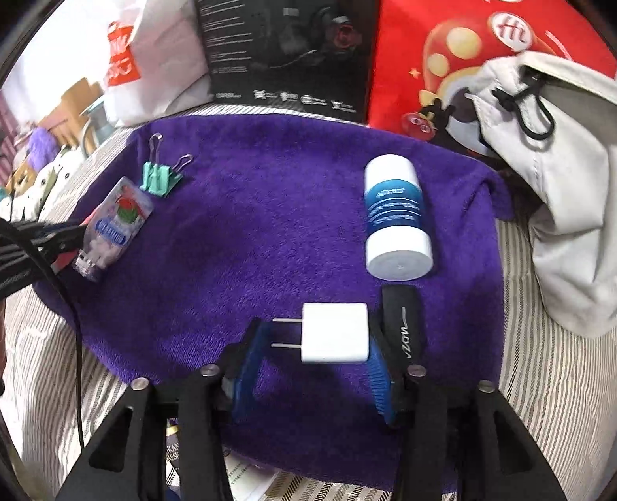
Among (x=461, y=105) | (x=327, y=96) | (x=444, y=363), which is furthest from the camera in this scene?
(x=327, y=96)

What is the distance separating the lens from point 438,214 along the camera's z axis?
156 millimetres

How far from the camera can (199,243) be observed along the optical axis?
6.10 inches

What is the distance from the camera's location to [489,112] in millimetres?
111

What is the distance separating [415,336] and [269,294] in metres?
0.08

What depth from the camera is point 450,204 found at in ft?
0.50

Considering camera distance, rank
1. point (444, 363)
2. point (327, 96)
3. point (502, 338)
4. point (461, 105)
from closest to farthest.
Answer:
point (502, 338), point (444, 363), point (461, 105), point (327, 96)

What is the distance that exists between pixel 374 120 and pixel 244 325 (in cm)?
22.0

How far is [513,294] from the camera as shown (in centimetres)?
13.1

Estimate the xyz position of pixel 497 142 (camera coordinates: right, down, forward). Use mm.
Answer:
(121, -72, 110)

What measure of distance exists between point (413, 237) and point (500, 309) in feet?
0.20

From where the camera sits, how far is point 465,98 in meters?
0.14

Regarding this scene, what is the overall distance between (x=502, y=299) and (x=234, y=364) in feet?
0.42

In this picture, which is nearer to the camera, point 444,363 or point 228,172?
point 444,363

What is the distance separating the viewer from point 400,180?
0.13 meters

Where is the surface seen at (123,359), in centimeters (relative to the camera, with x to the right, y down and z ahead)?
(-12.1, 6.8, 11.1)

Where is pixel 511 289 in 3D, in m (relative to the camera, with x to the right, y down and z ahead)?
(0.152, 0.027, 0.133)

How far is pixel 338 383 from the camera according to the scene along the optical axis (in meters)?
0.11

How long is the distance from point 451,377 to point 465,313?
1.47 inches

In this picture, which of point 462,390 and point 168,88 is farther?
point 168,88

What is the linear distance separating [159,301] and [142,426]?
105 mm

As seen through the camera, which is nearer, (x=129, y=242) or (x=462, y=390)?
(x=462, y=390)

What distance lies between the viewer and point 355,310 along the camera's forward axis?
0.10 metres
